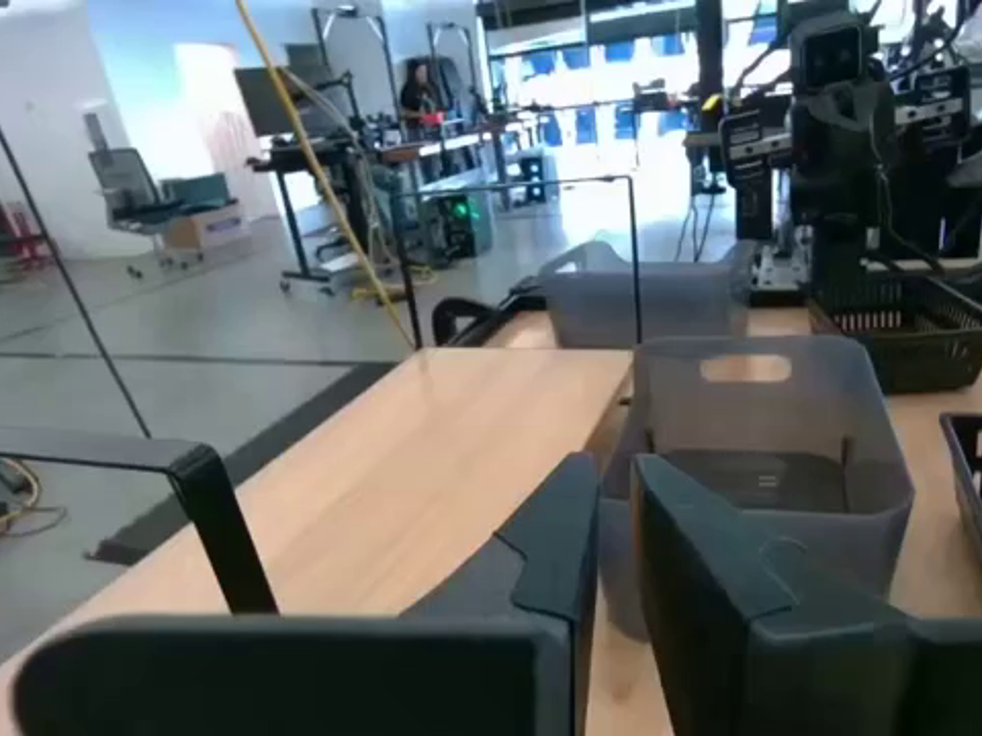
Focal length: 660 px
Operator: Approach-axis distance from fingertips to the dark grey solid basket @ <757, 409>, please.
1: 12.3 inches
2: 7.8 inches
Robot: 1
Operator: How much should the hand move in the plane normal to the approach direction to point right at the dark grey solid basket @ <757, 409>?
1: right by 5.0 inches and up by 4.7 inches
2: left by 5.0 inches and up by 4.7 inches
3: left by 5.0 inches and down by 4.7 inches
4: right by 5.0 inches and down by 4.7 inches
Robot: 4
